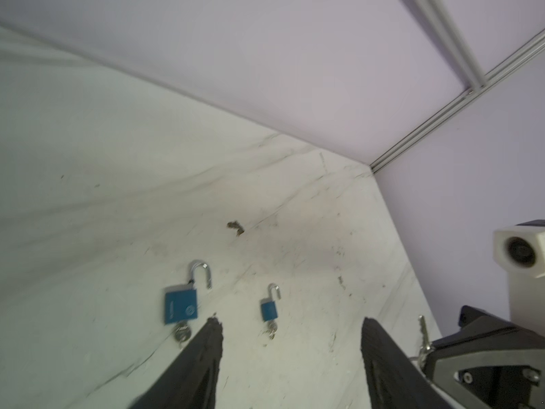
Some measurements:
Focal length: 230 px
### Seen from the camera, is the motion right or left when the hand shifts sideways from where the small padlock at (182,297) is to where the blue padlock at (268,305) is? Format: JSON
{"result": "right"}

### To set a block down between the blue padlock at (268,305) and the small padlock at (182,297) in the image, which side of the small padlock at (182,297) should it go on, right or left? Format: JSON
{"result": "right"}

